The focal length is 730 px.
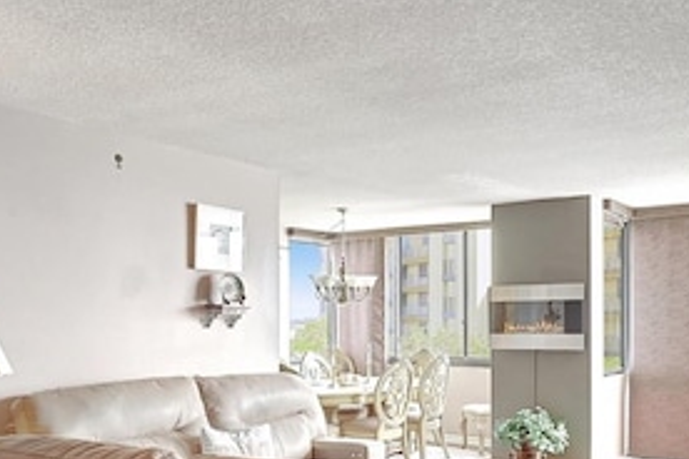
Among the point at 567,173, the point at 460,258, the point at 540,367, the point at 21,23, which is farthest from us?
the point at 460,258

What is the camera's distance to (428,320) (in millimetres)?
8383

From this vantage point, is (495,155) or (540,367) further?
(540,367)

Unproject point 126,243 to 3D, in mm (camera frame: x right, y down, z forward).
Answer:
(-1218, 107, 4432)

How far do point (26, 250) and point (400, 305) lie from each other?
17.2 feet

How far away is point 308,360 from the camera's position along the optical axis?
261 inches

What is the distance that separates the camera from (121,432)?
374cm

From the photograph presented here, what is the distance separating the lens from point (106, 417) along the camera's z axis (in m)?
3.73

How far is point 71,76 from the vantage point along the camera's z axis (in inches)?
137

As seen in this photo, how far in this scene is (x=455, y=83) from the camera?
3.34 metres

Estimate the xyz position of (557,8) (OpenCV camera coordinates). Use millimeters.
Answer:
(734, -735, 2517)

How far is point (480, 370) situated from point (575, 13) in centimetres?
573

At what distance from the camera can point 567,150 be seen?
454 cm

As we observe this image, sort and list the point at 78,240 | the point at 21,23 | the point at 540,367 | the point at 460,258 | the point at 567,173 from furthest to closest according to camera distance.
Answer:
1. the point at 460,258
2. the point at 540,367
3. the point at 567,173
4. the point at 78,240
5. the point at 21,23

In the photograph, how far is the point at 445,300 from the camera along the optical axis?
8.26 metres

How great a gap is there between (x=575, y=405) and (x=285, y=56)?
4.18 metres

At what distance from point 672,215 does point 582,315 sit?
53.4 inches

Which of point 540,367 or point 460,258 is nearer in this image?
point 540,367

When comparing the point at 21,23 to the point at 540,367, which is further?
the point at 540,367

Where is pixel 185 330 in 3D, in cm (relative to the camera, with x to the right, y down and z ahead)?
(-96, 65, 470)

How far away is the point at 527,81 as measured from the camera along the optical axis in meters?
3.26

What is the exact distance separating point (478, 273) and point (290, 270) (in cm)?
206

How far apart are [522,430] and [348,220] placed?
10.3 feet
